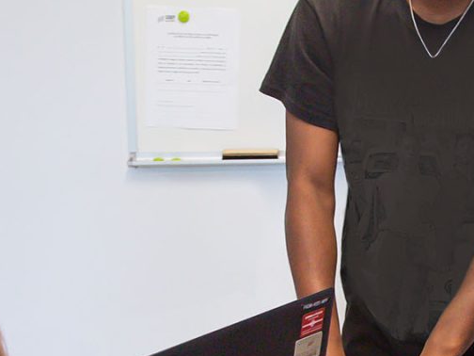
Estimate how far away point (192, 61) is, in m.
2.627
